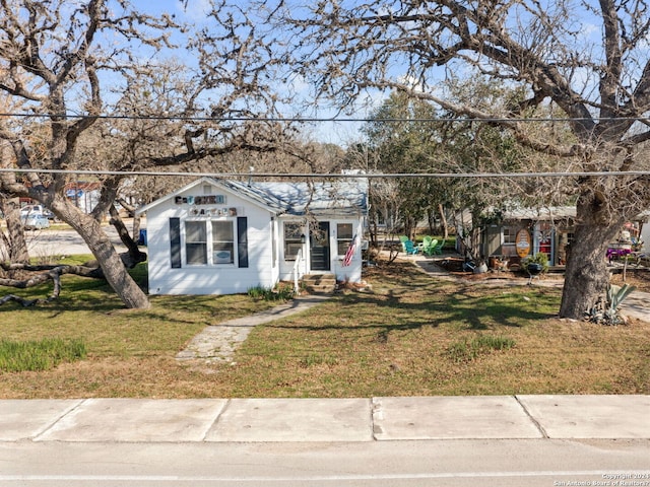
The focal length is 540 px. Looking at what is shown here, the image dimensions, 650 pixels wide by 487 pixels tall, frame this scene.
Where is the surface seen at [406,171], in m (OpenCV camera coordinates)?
(3.44, -3.01, 22.77)

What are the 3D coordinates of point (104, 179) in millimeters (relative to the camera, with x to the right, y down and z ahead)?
(-5836, -1704, 14305)

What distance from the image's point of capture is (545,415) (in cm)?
764

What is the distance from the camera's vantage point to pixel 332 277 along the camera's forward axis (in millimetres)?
19000

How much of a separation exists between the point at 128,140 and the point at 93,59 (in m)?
2.06

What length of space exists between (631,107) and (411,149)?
1205cm

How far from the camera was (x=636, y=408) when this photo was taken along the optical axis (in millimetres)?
7840

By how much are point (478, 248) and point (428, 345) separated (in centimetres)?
1455

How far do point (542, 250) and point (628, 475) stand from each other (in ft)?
61.4

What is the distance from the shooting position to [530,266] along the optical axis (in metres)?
20.6

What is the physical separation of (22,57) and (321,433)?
34.7ft

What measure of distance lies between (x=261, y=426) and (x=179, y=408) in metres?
1.53

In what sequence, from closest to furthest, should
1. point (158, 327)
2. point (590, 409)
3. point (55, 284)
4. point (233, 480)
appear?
point (233, 480) < point (590, 409) < point (158, 327) < point (55, 284)

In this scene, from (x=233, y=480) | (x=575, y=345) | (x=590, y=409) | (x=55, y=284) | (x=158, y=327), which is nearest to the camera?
(x=233, y=480)

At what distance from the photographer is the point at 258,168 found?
111 feet

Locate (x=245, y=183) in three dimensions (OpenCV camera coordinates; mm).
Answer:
(-3122, -2367, 21203)

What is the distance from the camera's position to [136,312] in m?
15.1

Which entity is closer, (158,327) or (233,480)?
(233,480)

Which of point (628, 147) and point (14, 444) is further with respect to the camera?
point (628, 147)

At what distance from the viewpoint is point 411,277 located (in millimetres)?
21406

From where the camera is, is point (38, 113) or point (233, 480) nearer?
point (233, 480)

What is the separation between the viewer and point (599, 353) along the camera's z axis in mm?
10469

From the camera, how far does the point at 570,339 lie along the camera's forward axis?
11.4 meters
